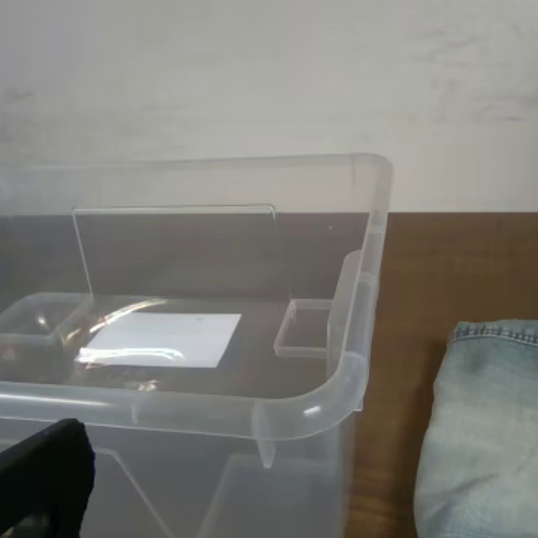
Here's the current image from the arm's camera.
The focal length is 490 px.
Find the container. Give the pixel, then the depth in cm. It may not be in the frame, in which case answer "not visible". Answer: column 295, row 404, 15.5 cm
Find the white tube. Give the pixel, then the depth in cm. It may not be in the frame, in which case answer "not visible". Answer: not visible
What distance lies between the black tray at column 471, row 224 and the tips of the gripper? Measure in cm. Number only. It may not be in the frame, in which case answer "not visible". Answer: not visible
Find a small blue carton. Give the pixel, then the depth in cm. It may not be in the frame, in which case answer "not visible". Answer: not visible
